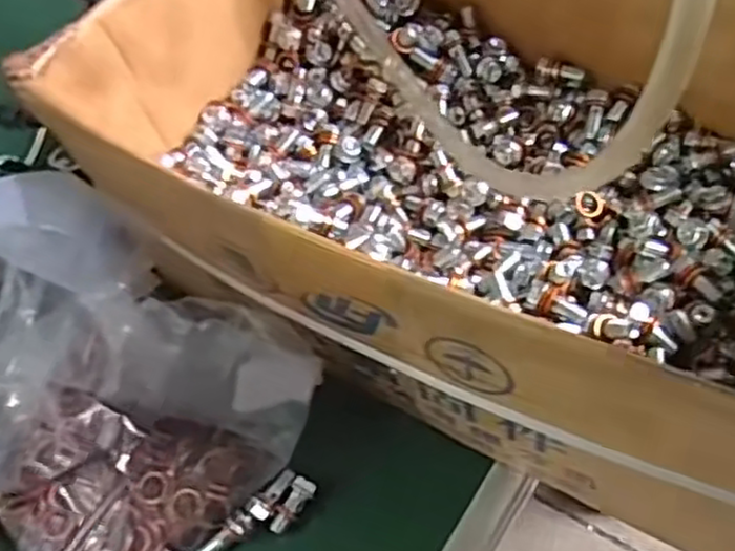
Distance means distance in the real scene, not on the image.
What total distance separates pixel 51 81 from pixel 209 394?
0.162 metres

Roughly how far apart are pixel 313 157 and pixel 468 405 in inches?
7.92

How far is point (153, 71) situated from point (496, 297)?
0.218 m

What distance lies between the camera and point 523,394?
28.3 centimetres

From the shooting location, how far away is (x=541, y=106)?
0.435m

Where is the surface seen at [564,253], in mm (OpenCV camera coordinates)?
(105, -12, 382)

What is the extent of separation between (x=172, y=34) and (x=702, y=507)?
1.158ft

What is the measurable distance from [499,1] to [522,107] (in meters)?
0.062

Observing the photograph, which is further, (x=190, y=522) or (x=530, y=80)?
(x=530, y=80)

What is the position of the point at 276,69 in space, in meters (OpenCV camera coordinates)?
(-0.052, -0.127, 0.472)

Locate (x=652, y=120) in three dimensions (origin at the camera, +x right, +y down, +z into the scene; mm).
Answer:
(97, -53, 241)

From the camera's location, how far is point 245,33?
46.3 centimetres

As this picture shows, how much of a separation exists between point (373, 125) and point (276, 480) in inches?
8.31

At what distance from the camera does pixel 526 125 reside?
438mm

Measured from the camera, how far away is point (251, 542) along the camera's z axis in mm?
387

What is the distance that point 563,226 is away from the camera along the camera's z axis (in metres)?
0.390

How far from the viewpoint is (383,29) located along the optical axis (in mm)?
445

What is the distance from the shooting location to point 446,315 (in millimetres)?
273

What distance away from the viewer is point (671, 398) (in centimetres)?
23.2
